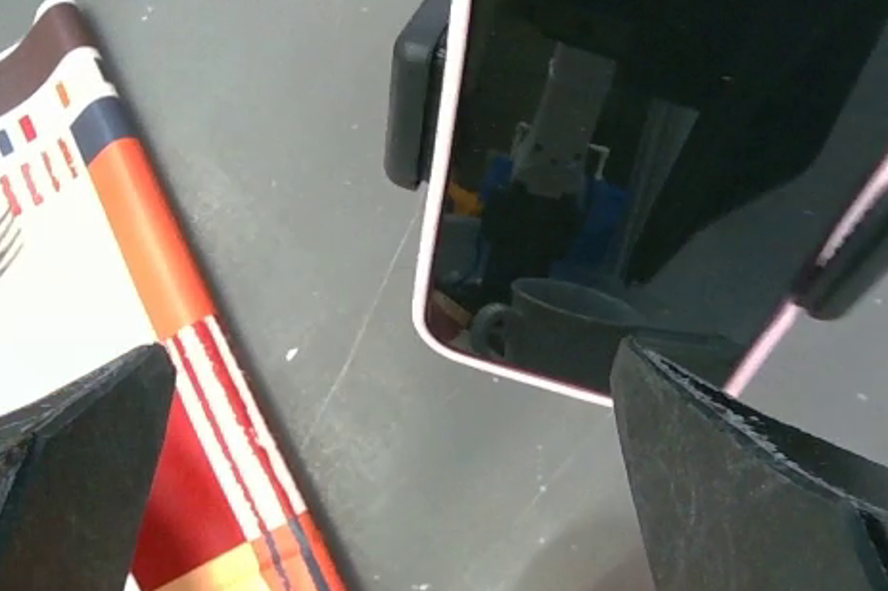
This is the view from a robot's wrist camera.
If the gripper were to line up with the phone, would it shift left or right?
Right
